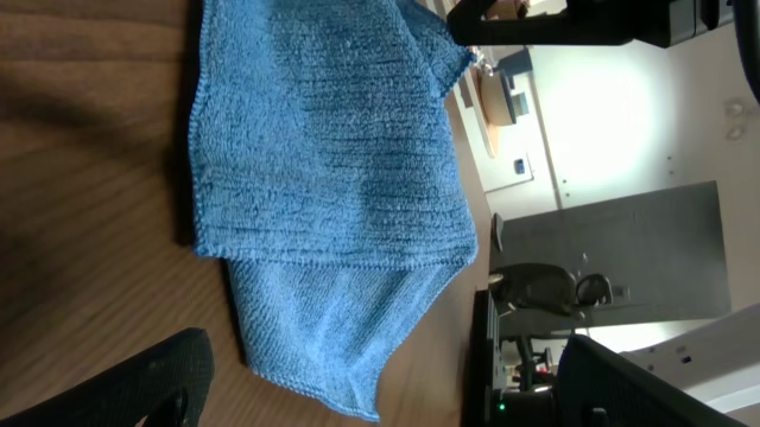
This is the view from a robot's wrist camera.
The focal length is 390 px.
TCP to the ribbed blue cloth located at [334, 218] along tool axis: 9.5 cm.
side offset from the gripper to the ribbed blue cloth: 2.2 cm left.
